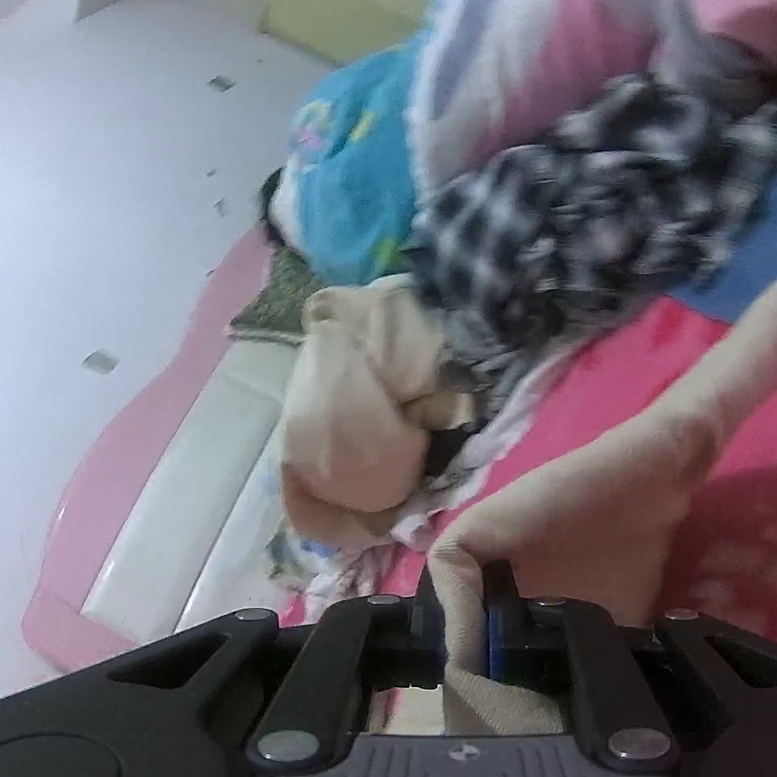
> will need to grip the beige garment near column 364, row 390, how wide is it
18.1 centimeters
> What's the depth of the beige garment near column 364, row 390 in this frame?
65.7 centimeters
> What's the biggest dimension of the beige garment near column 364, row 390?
33.8 centimeters
